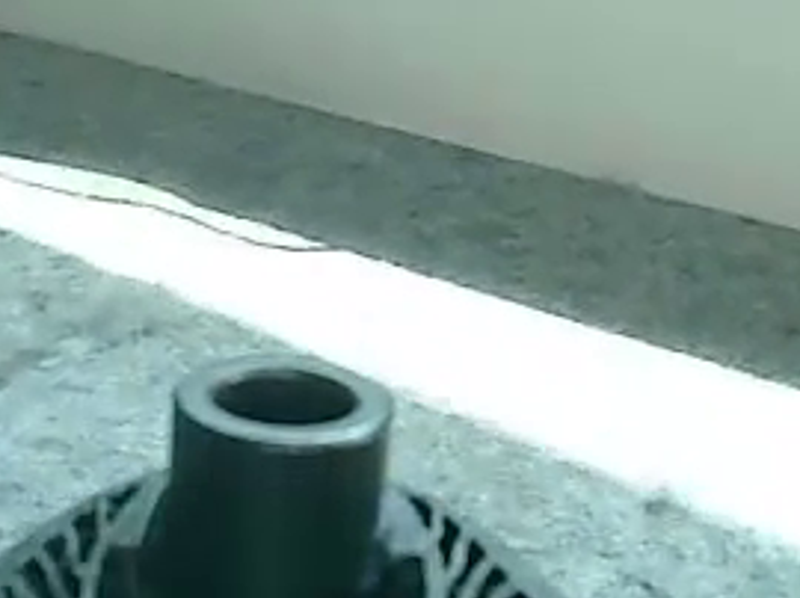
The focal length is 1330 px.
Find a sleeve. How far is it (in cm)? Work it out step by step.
Pixel: (282, 492)
Edges: (142, 568), (363, 594)
Size in the image = √((363 − 142)² + (594 − 568)²) = 223 px
Actual size ≈ 1.9 cm
Depth = focal length × actual size ÷ size in the image = 1330 × 1.9 ÷ 223 = 11.3 cm
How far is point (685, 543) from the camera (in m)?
0.332
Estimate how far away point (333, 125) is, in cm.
55.4
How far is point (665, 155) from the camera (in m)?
0.497
